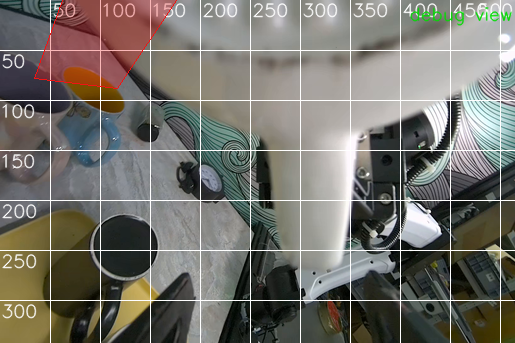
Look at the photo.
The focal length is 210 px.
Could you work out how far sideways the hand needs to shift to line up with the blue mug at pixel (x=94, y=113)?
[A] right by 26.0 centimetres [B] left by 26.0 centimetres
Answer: [B]
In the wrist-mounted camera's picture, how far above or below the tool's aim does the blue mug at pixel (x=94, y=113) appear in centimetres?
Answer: up by 0.6 centimetres
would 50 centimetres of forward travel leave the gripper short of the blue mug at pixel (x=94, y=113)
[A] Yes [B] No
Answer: [B]
